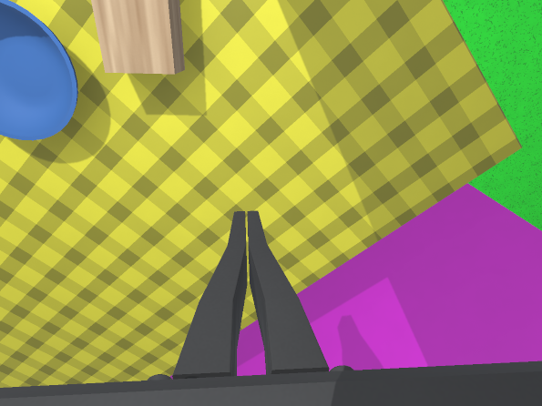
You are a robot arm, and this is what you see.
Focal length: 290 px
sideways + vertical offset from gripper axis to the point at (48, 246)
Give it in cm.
You point straight at the point at (48, 246) after moving 19.5 cm to the left and 11.3 cm down.
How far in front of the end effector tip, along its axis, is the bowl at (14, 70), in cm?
The forward offset of the bowl at (14, 70) from the gripper's fingertips along the gripper's axis is 13.1 cm.
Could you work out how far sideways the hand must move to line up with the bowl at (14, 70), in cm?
The left/right displacement of the bowl at (14, 70) relative to the tool tip is 16.6 cm to the left.
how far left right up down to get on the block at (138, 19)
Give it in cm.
In the wrist camera view, aligning the jaws with the block at (138, 19) takes a move of 6.2 cm to the left and 8.1 cm up.
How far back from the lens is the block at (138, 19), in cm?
The distance from the camera to the block at (138, 19) comes out to 17.2 cm.
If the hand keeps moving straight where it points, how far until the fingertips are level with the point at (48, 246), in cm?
The gripper's remaining advance to be level with the point at (48, 246) is 12.8 cm.
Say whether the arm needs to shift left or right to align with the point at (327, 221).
Relative to the gripper, the point at (327, 221) is on the right.
